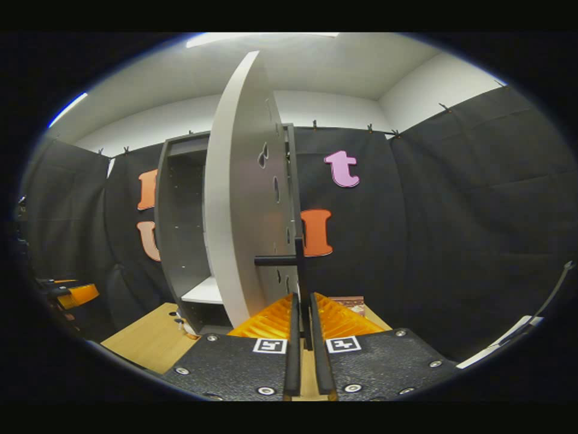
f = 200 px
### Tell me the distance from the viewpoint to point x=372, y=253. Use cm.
Approximately 96.8cm.

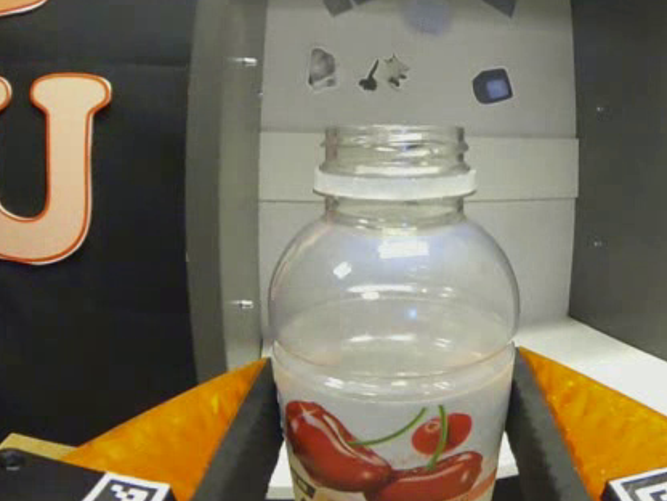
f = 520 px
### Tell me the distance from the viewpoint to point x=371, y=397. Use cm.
Approximately 11.3cm.

